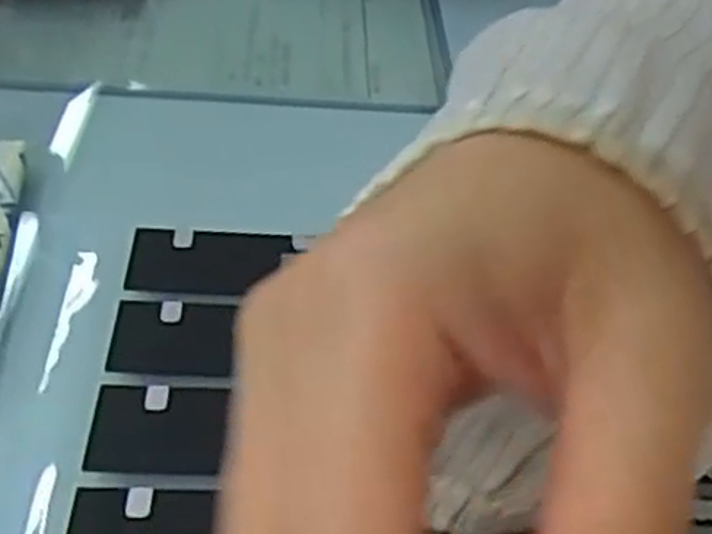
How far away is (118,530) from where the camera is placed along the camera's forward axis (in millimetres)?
223

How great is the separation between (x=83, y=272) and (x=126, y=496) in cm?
8.7

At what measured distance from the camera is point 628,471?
132 millimetres

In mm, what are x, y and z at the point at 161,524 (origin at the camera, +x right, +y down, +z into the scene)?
(-45, 59, 225)

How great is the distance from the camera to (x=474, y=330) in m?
0.14

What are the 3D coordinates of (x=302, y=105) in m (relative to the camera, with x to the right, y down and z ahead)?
(-0.020, -0.062, 0.378)

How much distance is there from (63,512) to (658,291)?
14.8 centimetres

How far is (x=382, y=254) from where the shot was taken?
13.7 centimetres

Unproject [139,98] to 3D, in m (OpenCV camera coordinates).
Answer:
(-0.082, -0.064, 0.372)

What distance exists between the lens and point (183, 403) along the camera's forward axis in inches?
9.99

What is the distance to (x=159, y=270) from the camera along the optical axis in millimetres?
296

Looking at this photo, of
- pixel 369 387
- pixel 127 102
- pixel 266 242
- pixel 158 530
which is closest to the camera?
pixel 369 387

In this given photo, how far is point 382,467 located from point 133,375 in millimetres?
144

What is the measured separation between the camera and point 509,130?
0.510 feet

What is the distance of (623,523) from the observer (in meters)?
0.13

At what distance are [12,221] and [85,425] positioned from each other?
0.278 ft

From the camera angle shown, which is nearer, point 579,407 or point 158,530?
point 579,407

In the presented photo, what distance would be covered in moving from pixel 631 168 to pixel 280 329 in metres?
0.06

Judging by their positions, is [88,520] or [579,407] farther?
[88,520]

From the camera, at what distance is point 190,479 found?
23.6 centimetres

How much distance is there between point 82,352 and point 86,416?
25 mm

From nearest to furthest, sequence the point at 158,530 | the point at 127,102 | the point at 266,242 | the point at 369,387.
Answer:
1. the point at 369,387
2. the point at 158,530
3. the point at 266,242
4. the point at 127,102
